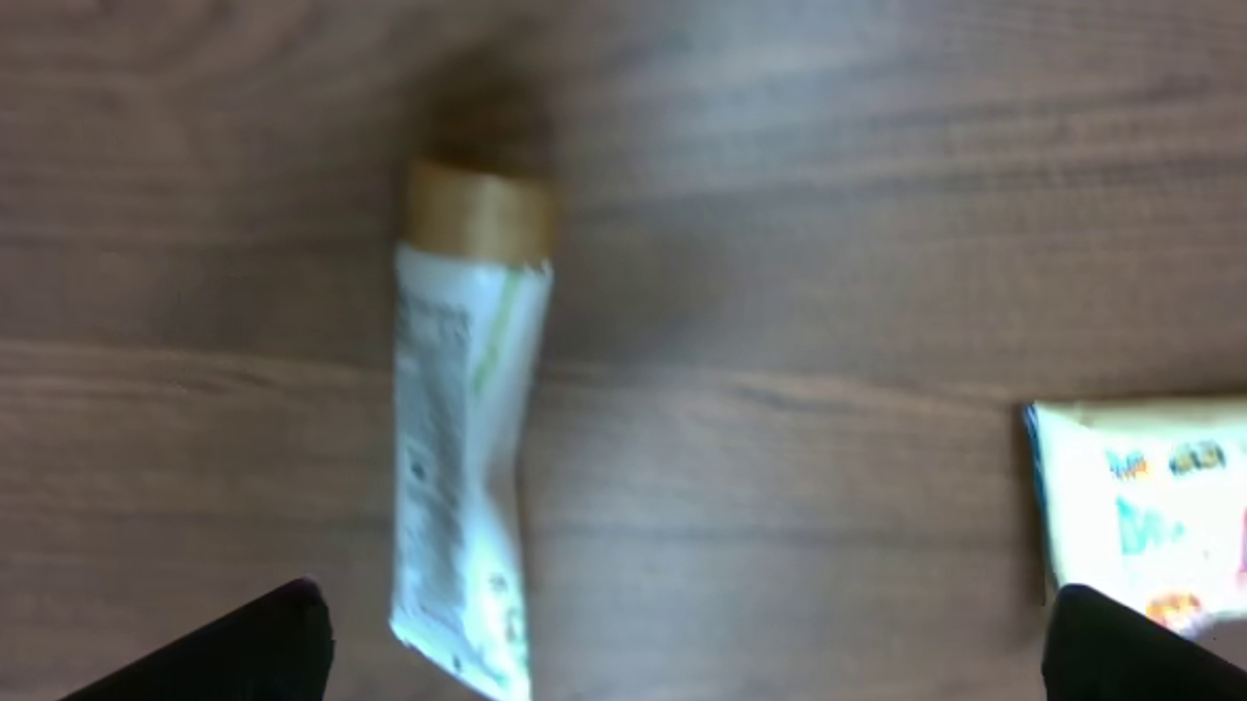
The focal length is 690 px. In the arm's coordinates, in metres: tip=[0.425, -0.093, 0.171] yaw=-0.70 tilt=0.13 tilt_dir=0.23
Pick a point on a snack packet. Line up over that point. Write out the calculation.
Snack packet: at (1191, 485)
Spot straight below the gripper: (636, 310)
Gap right in the image ≈ 0.228 m
Gap up in the image ≈ -0.070 m
Image right, in the arm's axes = (cos(yaw), sin(yaw)) = (cos(-0.70), sin(-0.70)) = (0.765, -0.644)
Image up, in the arm's axes = (-sin(yaw), cos(yaw)) = (0.644, 0.765)
Move = gap right · image right + gap up · image up = 0.228 · (0.765, -0.644) + (-0.070) · (0.644, 0.765) = (0.129, -0.200) m
Goal = tip + move = (0.425, -0.093) + (0.129, -0.200) = (0.554, -0.293) m
Distance to move = √(0.129² + (-0.200)²) = 0.238 m
Lined up before moving (within 0.02 m)? 0.238 ≥ 0.02, so no
